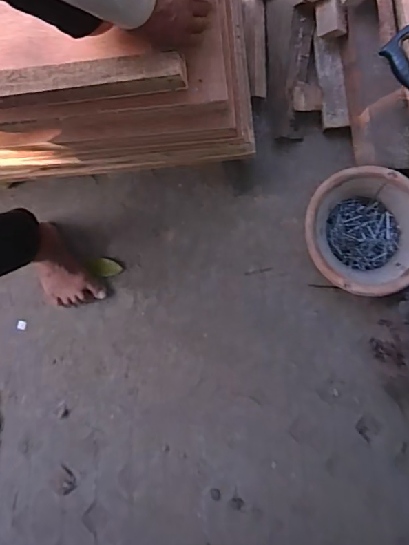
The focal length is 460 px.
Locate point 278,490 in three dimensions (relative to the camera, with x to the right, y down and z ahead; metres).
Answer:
(0.172, 0.435, 1.136)

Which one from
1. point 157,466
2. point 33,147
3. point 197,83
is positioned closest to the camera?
point 197,83

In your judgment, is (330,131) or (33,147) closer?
(33,147)

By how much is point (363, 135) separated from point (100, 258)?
2.210 ft

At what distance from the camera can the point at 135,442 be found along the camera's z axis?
3.870 feet

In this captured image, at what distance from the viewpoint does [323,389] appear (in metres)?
1.110

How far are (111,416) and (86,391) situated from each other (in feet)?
0.267

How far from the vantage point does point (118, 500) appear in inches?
46.75

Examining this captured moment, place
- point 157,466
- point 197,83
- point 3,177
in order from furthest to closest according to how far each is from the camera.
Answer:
1. point 157,466
2. point 3,177
3. point 197,83

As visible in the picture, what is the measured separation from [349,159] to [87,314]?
72.0 centimetres

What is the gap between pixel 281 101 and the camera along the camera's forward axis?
1.008 metres

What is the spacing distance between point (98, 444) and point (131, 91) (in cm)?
83.4

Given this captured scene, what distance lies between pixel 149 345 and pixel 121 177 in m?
0.399

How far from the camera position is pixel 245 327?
1.137 metres

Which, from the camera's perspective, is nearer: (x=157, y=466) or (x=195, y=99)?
(x=195, y=99)

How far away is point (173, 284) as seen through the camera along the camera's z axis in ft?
3.782

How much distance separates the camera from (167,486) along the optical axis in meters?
1.175

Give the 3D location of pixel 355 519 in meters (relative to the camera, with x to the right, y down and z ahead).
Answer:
(0.341, 0.501, 1.145)

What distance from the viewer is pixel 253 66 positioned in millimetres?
988

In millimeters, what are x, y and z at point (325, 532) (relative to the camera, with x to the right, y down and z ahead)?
(274, 525, 1151)

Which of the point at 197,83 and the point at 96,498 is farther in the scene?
the point at 96,498

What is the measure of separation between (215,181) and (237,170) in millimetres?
61

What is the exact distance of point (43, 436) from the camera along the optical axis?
1197 mm
